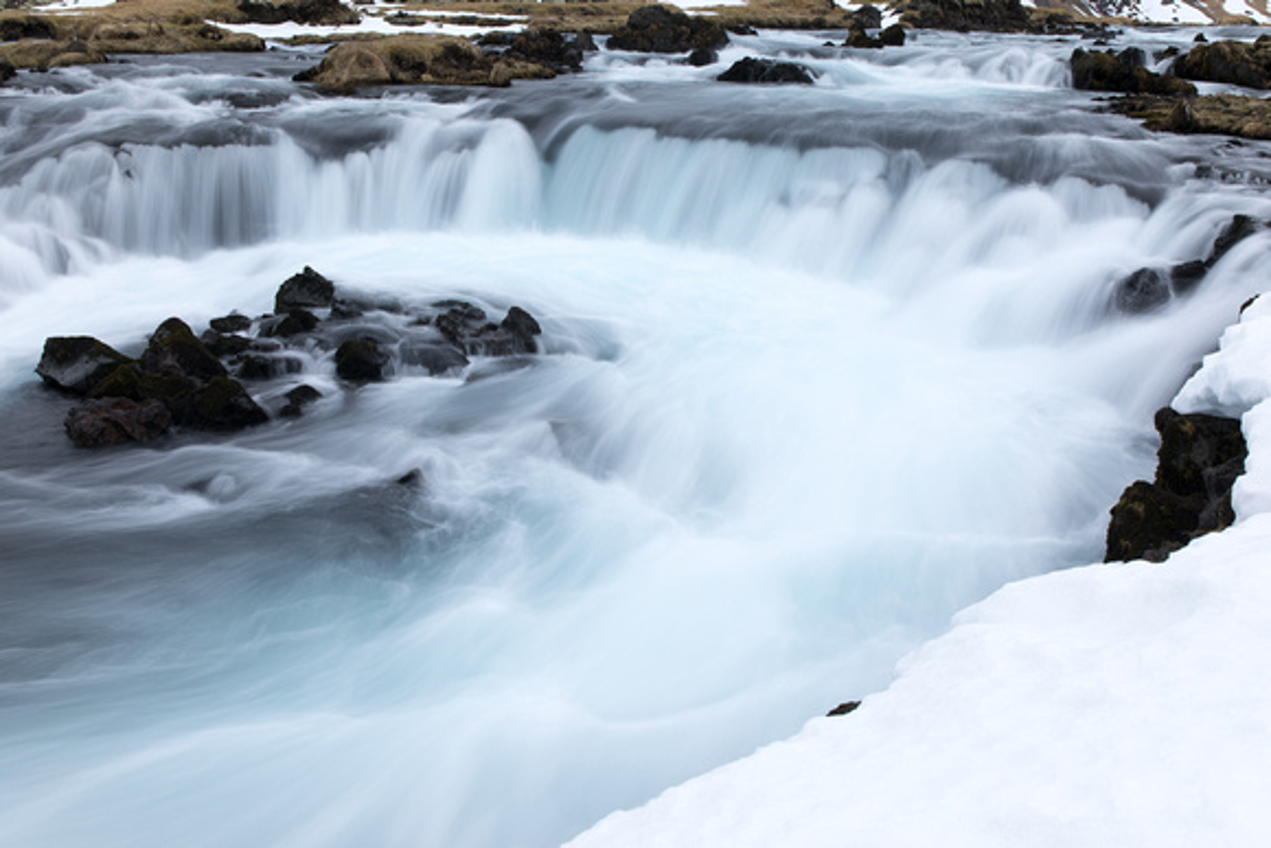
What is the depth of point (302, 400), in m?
7.730
